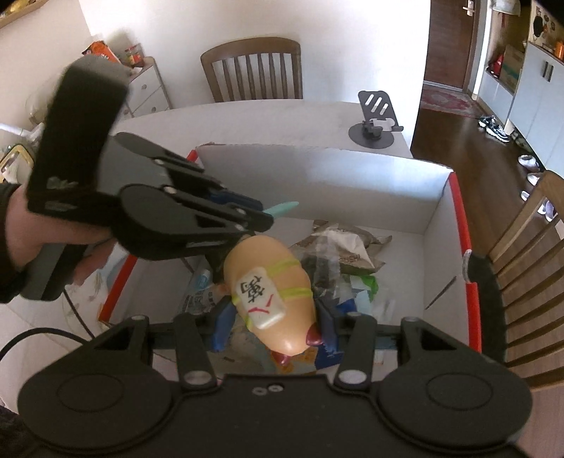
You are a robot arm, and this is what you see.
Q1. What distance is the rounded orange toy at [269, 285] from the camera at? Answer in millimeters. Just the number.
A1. 122

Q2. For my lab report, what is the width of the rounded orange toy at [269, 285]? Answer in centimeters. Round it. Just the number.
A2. 4

